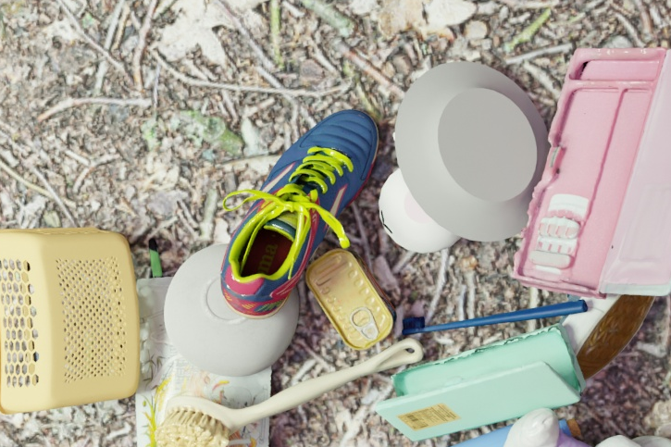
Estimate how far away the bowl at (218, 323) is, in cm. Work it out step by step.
Edge pixels: (171, 279), (282, 353)
Real span ≈ 13.1 cm
Apparent span = √((282 − 171)² + (353 − 279)²) = 133 px
Focal length ≈ 850 px
Depth = focal length × real span ÷ apparent span = 850 × 13.1 ÷ 133 = 83.7 cm
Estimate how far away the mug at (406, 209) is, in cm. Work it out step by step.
Edge pixels: (386, 178), (447, 248)
Real span ≈ 8.9 cm
Apparent span = √((447 − 386)² + (248 − 178)²) = 93 px
Depth = focal length × real span ÷ apparent span = 850 × 8.9 ÷ 93 = 81.3 cm
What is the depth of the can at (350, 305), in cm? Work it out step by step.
Edge pixels: (321, 254), (380, 342)
Real span ≈ 10.3 cm
Apparent span = √((380 − 321)² + (342 − 254)²) = 106 px
Depth = focal length × real span ÷ apparent span = 850 × 10.3 ÷ 106 = 82.6 cm
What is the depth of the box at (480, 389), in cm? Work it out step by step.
Edge pixels: (377, 413), (576, 360)
Real span ≈ 19.0 cm
Apparent span = √((576 − 377)² + (413 − 360)²) = 206 px
Depth = focal length × real span ÷ apparent span = 850 × 19.0 ÷ 206 = 78.4 cm
